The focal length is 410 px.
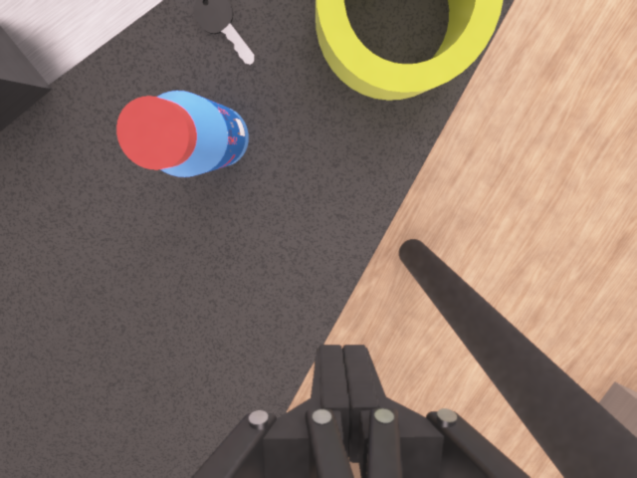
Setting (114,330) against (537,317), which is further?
(537,317)

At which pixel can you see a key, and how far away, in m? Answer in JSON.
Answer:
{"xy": [221, 22], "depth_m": 0.273}

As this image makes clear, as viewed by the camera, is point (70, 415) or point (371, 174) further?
point (70, 415)

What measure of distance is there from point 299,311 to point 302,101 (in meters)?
0.160

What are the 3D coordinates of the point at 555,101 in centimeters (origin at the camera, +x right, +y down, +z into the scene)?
(70.1, -40.7, 119.9)

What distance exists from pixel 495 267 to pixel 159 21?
126.7 centimetres

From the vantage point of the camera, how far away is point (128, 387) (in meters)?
0.340

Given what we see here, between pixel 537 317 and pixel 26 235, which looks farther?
pixel 537 317

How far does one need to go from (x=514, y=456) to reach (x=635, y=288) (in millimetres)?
731

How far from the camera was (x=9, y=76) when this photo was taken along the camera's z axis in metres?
0.246

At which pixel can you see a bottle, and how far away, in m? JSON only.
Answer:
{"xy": [181, 133], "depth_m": 0.171}

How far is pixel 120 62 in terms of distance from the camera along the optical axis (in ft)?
0.921

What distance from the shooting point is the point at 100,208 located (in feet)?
0.998

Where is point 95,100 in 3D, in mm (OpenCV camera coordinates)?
(-157, -98, 286)

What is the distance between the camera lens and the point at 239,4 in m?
0.273

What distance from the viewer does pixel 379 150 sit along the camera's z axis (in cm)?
29.8

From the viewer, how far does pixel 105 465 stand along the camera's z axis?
357 millimetres

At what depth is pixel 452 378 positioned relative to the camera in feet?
4.626

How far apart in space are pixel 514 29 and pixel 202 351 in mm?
1249
